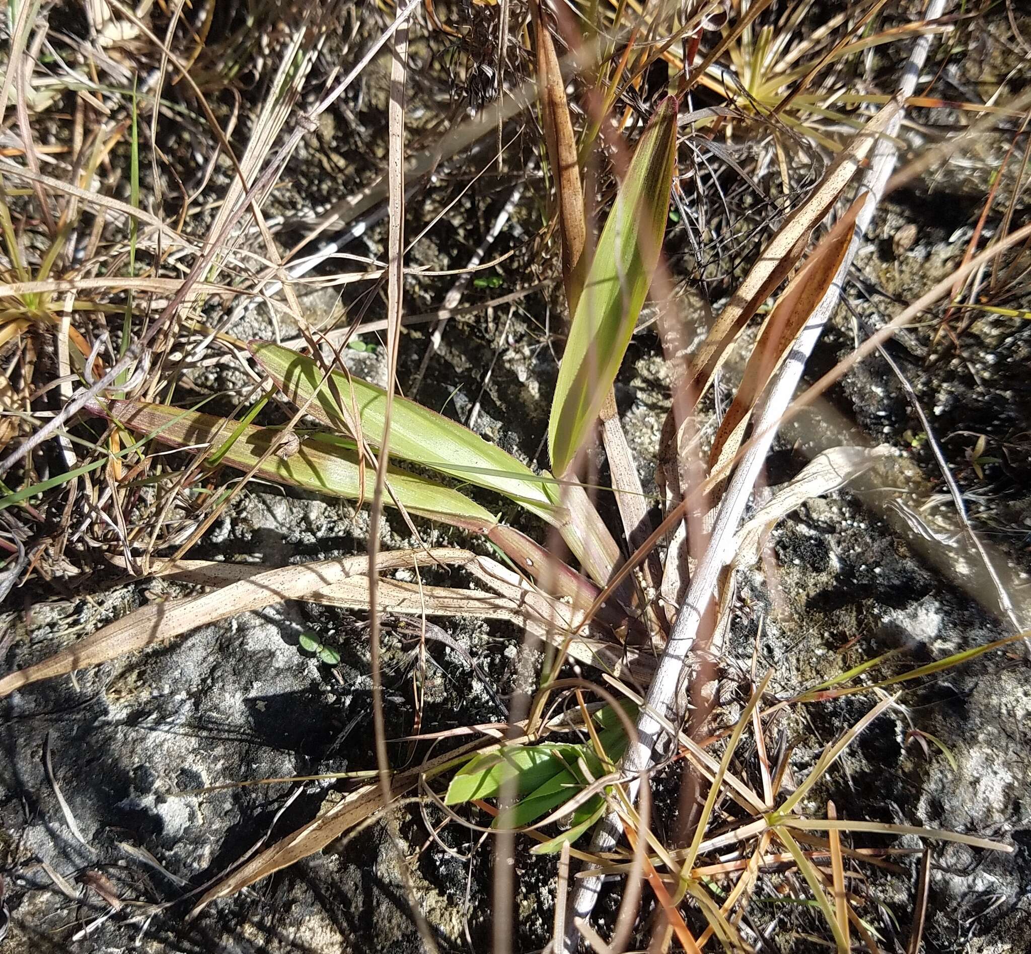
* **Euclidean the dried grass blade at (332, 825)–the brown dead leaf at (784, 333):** 0.163 m.
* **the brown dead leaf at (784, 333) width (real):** 0.009 m.
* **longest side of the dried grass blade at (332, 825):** 0.088 m.
